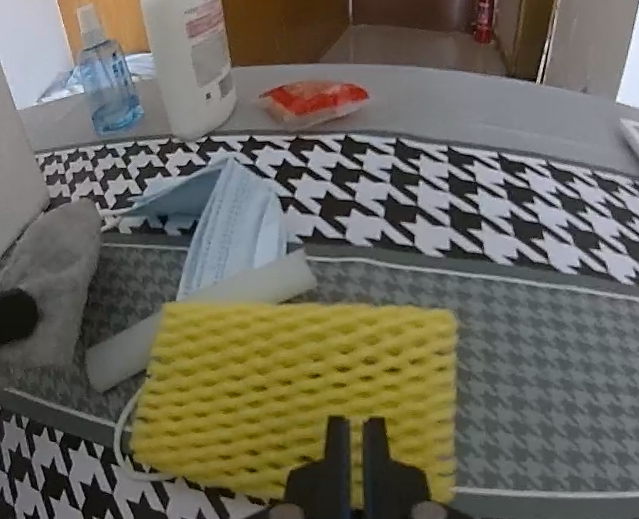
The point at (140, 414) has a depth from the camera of fourteen centimetres.
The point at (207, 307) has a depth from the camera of seventeen centimetres.
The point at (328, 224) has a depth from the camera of twenty-four centimetres.
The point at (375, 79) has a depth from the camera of thirty-nine centimetres.
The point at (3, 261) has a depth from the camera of twenty-five centimetres.
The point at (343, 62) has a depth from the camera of two hundred sixty-two centimetres.
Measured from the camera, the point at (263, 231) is twenty-one centimetres away.
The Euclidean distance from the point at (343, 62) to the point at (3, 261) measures two hundred seventy-two centimetres.
